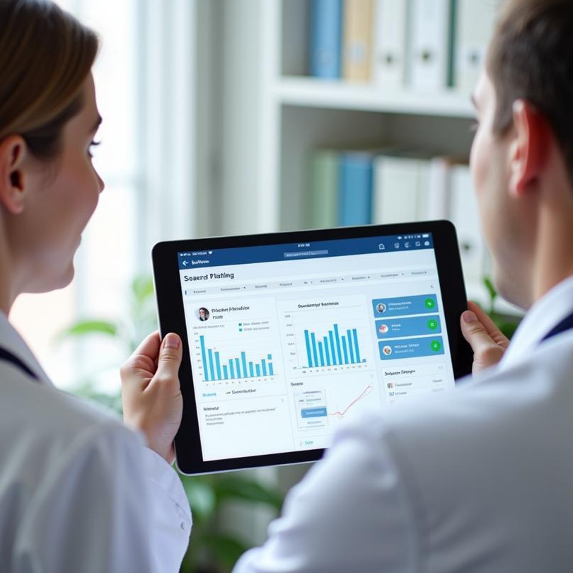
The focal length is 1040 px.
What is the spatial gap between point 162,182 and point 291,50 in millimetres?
561

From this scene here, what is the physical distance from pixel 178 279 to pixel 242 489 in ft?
4.47

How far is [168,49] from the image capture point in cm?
285

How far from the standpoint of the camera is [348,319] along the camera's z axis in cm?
136

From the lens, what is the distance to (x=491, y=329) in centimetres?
141

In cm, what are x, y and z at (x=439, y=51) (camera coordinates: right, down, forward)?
(34, -52, 234)

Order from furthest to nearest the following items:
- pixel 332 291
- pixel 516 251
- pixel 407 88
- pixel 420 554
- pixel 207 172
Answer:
1. pixel 207 172
2. pixel 407 88
3. pixel 332 291
4. pixel 516 251
5. pixel 420 554

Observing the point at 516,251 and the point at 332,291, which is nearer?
the point at 516,251

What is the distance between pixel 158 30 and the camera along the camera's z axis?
9.24 feet

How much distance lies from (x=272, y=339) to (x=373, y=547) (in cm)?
55

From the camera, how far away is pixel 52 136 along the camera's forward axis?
1.03m

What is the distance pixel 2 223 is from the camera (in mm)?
1021

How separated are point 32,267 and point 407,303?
0.52 metres

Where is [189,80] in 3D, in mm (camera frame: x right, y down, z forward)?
(-261, -552, 2804)

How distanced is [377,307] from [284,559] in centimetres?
56

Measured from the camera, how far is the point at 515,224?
100cm

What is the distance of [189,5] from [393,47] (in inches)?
25.3

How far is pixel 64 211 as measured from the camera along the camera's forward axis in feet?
3.59

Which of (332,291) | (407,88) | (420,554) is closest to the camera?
(420,554)

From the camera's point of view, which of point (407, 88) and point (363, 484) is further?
point (407, 88)

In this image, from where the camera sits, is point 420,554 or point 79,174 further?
point 79,174

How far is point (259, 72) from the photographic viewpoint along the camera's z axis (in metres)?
2.81

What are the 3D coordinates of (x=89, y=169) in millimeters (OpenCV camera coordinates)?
(-212, -126, 1116)
